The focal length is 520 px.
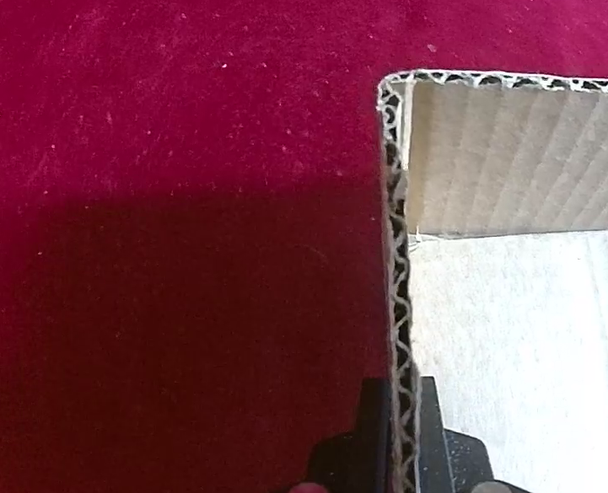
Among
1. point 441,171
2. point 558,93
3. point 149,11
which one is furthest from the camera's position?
point 149,11

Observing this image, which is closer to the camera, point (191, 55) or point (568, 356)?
point (568, 356)

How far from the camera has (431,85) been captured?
0.281 feet

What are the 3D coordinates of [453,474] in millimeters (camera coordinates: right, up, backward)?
(25, -40, -82)

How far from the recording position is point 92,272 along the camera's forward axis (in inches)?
6.06

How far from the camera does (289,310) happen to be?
0.463 ft

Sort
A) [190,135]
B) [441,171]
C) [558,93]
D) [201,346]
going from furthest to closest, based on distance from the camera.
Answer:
[190,135] → [201,346] → [441,171] → [558,93]

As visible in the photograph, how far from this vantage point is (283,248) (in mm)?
148

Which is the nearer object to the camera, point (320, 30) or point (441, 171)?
point (441, 171)

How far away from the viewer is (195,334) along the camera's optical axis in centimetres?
14.2

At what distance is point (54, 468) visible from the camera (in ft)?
0.437

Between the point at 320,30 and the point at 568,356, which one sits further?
the point at 320,30

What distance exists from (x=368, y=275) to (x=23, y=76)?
0.562 feet

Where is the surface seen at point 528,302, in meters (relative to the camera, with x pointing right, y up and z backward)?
(0.061, -0.015, -0.131)

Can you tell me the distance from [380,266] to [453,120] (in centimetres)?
5.7

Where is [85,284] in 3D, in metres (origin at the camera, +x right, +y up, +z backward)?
(-0.069, -0.011, -0.153)

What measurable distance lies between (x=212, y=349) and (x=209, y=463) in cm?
3.1

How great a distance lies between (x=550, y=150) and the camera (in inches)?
3.94

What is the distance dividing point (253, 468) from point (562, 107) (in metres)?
0.112

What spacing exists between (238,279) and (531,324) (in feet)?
0.270

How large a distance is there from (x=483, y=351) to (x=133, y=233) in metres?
0.109

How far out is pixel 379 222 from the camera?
0.483ft

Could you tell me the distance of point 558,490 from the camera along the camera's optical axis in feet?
0.366
